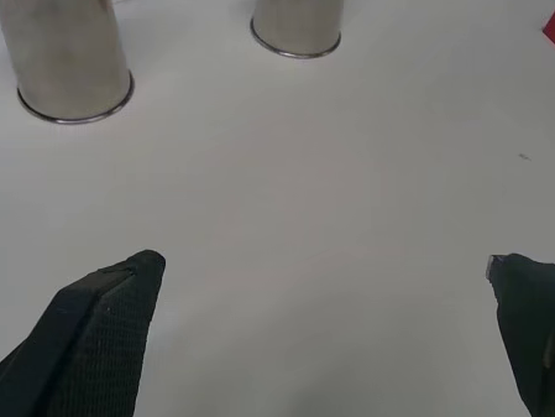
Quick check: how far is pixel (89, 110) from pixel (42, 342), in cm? 19.8
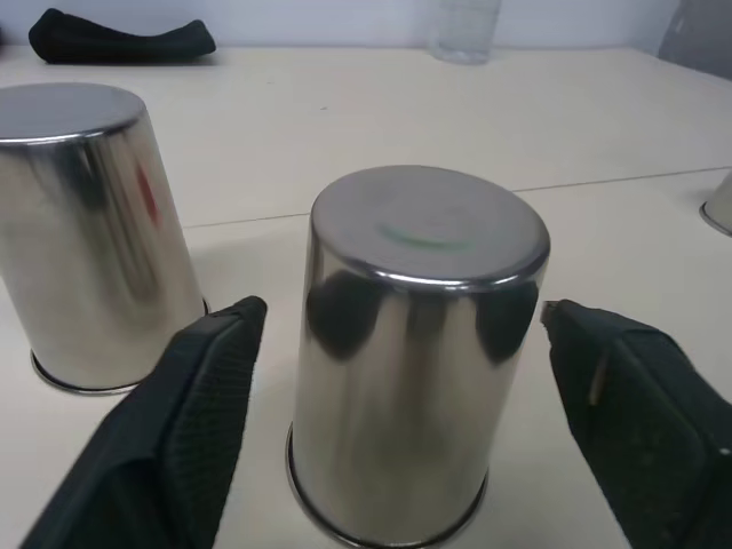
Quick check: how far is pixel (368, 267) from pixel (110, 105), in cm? 9.0
